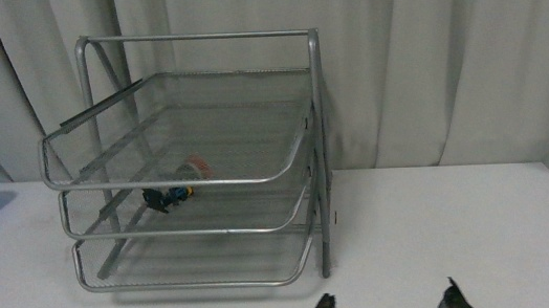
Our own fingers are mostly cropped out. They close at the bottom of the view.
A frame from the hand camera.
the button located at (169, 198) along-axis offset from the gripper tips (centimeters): 33.3
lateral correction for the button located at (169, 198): left
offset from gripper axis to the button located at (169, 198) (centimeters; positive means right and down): [-19.6, 15.7]
